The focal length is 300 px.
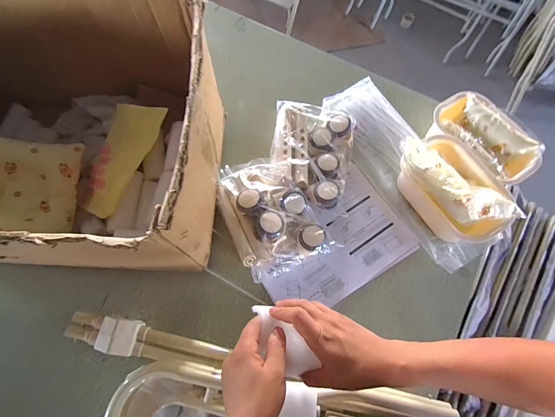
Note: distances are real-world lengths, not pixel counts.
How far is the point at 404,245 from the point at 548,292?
0.727 m

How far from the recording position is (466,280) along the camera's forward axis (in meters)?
0.576

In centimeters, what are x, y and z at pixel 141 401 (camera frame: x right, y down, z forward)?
(-20.2, 28.8, 43.7)

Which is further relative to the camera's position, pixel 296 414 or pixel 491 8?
pixel 491 8

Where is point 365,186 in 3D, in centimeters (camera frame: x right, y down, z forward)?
(18.0, -4.4, 63.1)

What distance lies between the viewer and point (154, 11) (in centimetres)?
44.8

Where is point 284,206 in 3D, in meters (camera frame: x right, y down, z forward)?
(0.013, -0.002, 0.557)

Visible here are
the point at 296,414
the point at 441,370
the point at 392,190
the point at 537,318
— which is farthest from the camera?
the point at 537,318

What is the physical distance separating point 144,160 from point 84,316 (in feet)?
0.903

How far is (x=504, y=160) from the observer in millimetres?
608

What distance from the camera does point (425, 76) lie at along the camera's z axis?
188.1 centimetres

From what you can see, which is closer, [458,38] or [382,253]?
[382,253]

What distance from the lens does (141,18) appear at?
463 mm

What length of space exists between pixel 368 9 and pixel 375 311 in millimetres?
2016

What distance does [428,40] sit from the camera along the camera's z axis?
185.6 centimetres

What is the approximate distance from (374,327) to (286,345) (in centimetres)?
24.9

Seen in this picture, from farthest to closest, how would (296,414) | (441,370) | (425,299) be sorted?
(425,299)
(296,414)
(441,370)

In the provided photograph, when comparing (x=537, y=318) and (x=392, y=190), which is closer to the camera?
(x=392, y=190)

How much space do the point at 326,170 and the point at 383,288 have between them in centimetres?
24.6

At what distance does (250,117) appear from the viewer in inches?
27.94

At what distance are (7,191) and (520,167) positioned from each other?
91.5 cm

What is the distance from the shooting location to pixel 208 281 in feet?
1.796

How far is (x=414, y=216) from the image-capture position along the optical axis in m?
0.607
